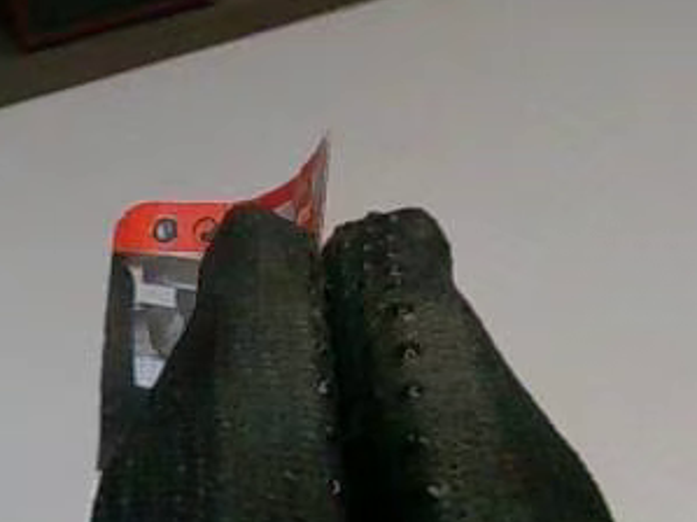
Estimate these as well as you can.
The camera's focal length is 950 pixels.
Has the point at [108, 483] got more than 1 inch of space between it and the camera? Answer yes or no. yes
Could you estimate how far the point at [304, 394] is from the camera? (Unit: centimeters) 6.9 centimeters
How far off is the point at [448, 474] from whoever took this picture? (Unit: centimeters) 6.5 centimeters
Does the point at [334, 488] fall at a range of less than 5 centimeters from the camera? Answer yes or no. no
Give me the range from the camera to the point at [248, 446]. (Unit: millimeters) 63 millimeters
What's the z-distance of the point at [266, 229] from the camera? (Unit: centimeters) 9.0 centimeters
